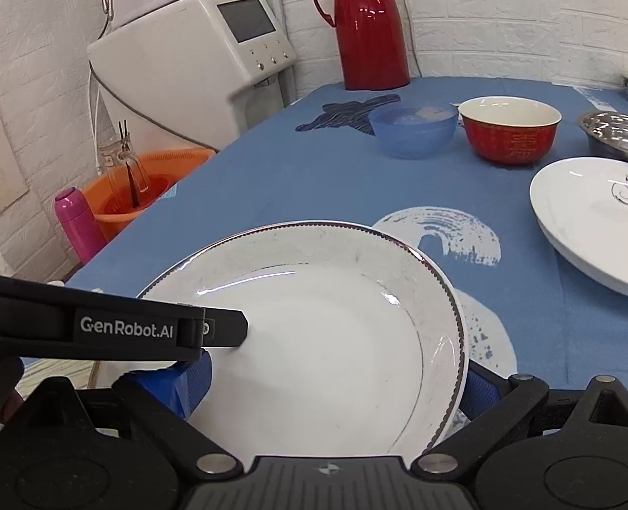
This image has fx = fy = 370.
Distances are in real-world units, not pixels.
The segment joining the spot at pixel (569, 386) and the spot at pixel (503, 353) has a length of 0.042 metres.
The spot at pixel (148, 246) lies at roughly 0.352 metres from the camera.
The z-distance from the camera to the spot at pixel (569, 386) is 0.152 metres.
